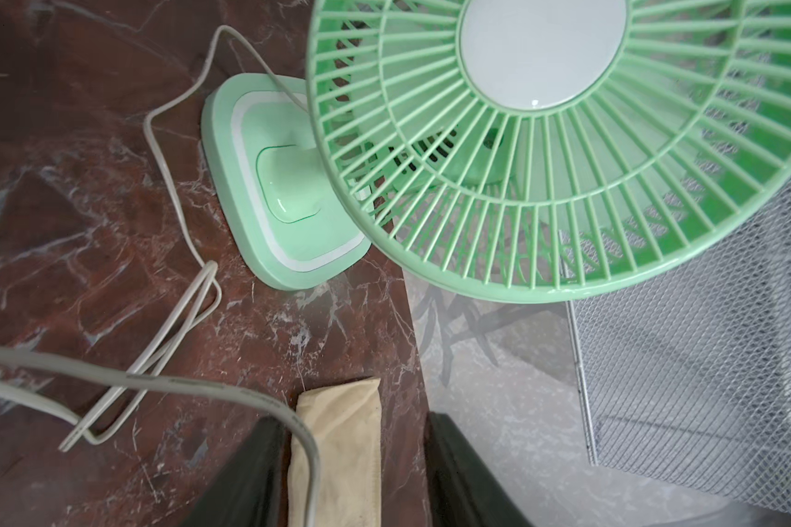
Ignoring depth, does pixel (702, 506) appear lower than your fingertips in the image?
yes
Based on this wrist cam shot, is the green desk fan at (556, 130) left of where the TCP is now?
no
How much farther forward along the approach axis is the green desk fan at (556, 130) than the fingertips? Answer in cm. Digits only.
7.7
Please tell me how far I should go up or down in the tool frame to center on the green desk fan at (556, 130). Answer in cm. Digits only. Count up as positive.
7.3
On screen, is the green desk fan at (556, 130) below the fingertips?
no
